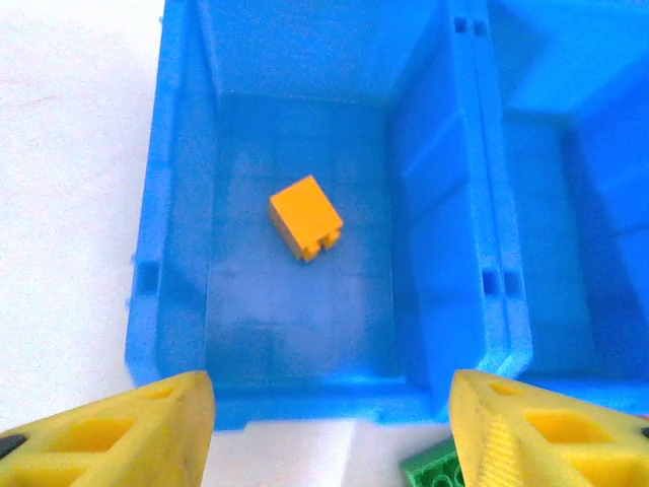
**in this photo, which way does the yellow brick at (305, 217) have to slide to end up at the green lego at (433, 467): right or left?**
Right.

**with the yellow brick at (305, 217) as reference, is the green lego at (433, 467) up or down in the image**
Down.

